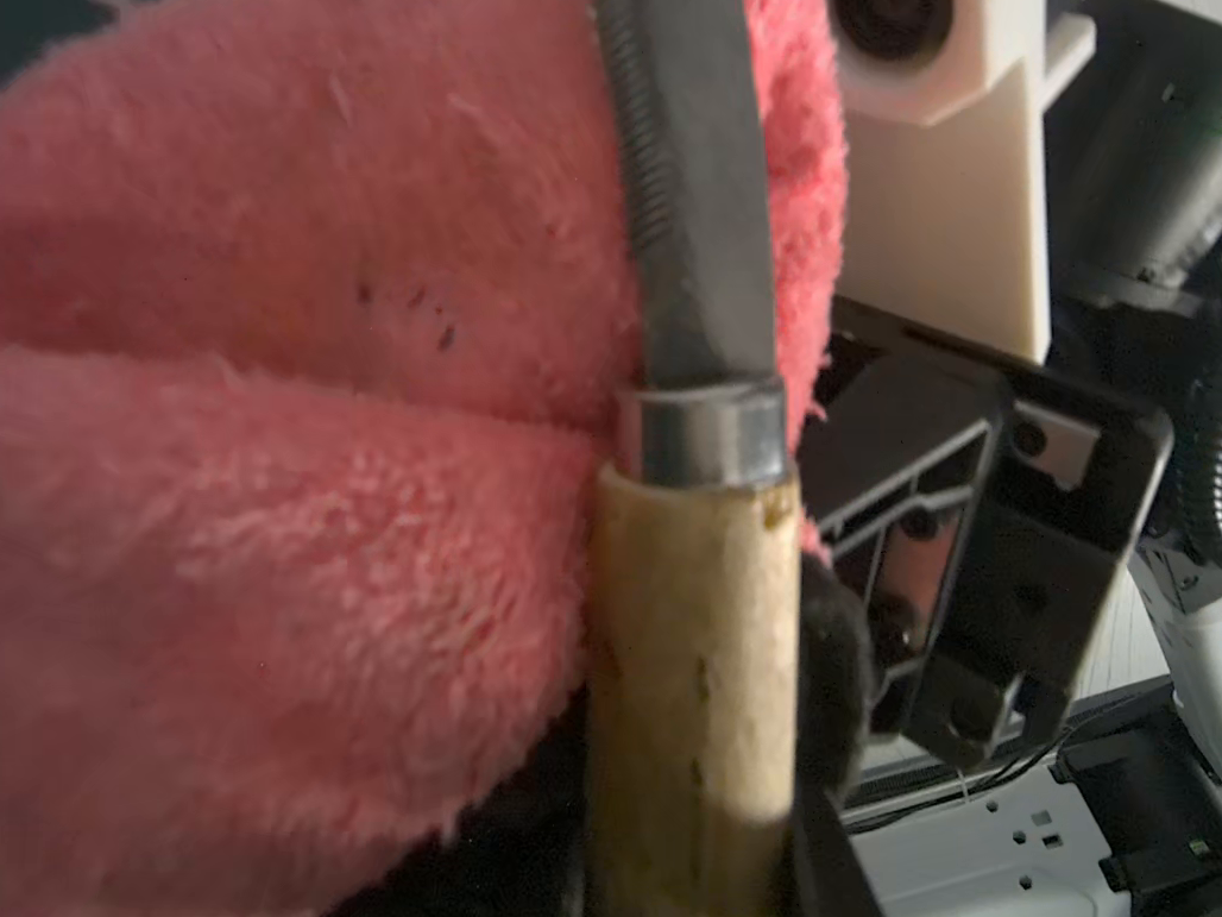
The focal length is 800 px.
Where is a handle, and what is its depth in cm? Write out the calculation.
Position in the image: (717, 658)
Opposite edges: (589, 791), (791, 795)
Size in pixels = √((791 − 589)² + (795 − 791)²) = 202 px
Actual size ≈ 1.7 cm
Distance from the camera = focal length × actual size / size in pixels = 800 × 1.7 / 202 = 6.7 cm
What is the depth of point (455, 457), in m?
0.06
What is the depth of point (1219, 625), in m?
0.30
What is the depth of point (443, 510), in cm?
6.2
